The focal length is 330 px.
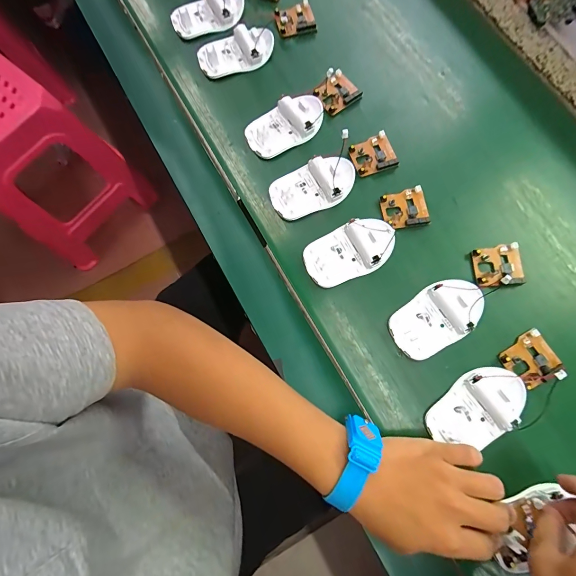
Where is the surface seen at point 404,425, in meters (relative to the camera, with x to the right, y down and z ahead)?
(0.111, 0.131, 0.313)

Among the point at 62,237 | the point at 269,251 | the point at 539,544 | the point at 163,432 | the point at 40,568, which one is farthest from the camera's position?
the point at 62,237

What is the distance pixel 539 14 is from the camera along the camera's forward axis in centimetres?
41.6

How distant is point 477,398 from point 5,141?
1.150 meters

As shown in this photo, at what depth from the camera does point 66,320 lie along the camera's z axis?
0.784 feet

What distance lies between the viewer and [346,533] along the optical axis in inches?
37.35

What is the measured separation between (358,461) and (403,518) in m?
0.055

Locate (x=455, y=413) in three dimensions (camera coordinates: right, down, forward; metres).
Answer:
(0.160, 0.120, 0.312)

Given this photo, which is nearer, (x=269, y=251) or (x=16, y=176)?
(x=269, y=251)

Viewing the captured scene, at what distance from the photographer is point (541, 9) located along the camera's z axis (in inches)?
16.51

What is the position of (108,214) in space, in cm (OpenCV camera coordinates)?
(-64.5, -26.5, 117.5)

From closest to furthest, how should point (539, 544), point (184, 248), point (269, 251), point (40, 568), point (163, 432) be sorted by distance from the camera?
point (40, 568)
point (539, 544)
point (269, 251)
point (163, 432)
point (184, 248)

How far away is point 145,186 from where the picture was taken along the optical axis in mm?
1215

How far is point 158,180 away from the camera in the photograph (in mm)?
1508

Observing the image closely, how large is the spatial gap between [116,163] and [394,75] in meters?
0.951

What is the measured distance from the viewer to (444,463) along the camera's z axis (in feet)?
0.868

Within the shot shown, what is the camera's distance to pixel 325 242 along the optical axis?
355 mm

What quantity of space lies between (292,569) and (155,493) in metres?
0.843

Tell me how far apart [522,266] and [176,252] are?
1.144 m

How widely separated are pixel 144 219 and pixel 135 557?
3.673 feet

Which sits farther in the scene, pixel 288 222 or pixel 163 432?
pixel 163 432

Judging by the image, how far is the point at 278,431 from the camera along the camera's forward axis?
10.88 inches

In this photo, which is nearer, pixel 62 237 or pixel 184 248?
pixel 62 237
